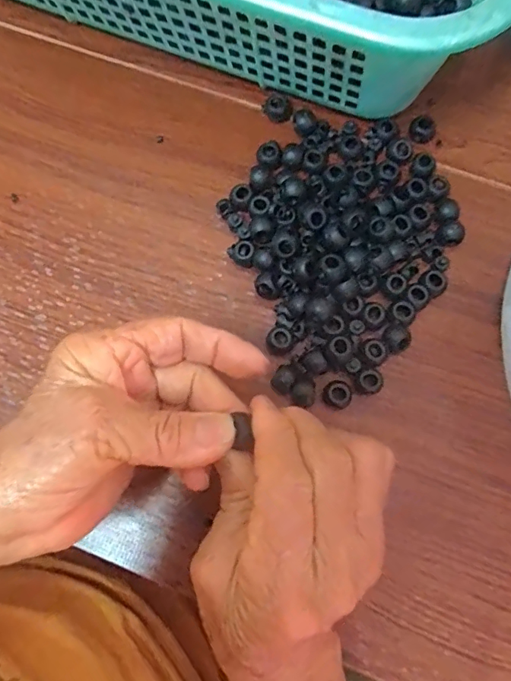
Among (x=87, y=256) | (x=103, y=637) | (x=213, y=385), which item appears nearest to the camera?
(x=213, y=385)

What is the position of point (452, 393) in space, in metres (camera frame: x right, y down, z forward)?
(0.111, 0.030, 0.279)

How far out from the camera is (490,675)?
0.248 m

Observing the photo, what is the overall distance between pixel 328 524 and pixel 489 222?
216 millimetres

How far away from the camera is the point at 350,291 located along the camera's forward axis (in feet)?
0.900

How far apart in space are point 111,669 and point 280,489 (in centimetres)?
15.6

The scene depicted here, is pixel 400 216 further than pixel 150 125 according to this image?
No

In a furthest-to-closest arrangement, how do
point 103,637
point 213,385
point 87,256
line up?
point 87,256 → point 103,637 → point 213,385

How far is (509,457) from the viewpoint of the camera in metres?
0.268

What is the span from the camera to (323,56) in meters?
0.262

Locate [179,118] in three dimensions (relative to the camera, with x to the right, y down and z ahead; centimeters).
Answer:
(-4.9, -14.3, 32.0)

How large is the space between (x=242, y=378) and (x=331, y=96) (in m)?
0.185

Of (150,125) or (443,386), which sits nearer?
(443,386)

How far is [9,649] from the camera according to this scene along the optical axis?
223 millimetres

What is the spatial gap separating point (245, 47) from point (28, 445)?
24.2cm

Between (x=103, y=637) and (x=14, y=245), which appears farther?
(x=14, y=245)

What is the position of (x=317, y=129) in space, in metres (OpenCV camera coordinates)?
(0.038, -0.131, 0.307)

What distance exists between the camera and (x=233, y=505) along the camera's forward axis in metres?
0.204

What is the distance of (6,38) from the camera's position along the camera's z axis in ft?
1.104

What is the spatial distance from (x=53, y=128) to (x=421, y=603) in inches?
13.92

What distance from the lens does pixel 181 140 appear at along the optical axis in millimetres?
317

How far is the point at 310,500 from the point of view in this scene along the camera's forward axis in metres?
0.180

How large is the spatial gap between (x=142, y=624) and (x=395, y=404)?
0.189m
